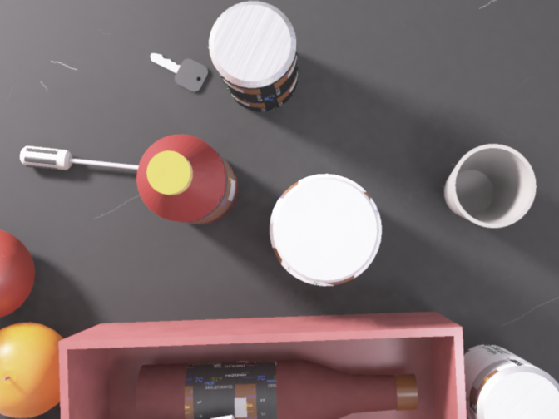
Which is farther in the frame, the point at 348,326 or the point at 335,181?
the point at 348,326

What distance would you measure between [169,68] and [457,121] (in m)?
0.264

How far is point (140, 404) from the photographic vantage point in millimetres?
639

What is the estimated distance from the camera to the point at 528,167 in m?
0.608

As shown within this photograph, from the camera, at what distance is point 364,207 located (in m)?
0.563

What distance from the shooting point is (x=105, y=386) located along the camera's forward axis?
2.258 ft

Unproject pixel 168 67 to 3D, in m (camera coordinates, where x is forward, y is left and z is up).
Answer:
(0.709, 0.101, 0.128)

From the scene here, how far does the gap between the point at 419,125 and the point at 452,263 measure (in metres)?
0.128

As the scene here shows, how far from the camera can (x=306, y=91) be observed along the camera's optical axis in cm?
70.7

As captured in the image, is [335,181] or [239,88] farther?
[239,88]

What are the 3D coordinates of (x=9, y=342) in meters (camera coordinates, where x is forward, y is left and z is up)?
(0.643, 0.221, -0.109)

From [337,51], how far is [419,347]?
0.275m

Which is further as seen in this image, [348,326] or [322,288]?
[322,288]

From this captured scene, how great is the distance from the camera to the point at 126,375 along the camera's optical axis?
0.700m

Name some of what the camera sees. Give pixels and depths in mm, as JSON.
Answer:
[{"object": "can", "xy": [255, 55], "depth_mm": 586}, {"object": "jar", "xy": [325, 229], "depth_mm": 564}, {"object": "cup", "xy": [491, 186], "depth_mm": 693}, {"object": "screwdriver", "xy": [59, 159], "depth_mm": 694}]

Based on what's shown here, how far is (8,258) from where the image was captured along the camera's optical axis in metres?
0.651

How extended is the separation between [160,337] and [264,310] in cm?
13.7

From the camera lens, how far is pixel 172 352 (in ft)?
2.295
